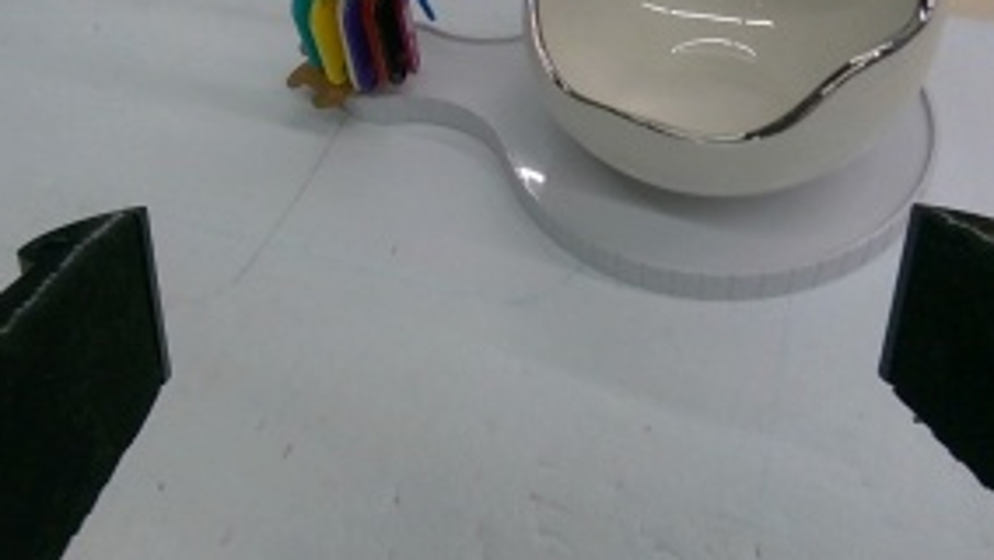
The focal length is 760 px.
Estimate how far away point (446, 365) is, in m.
0.270
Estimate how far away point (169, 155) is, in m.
0.365
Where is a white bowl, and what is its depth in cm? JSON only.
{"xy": [736, 12], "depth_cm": 29.6}
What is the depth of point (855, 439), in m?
0.231
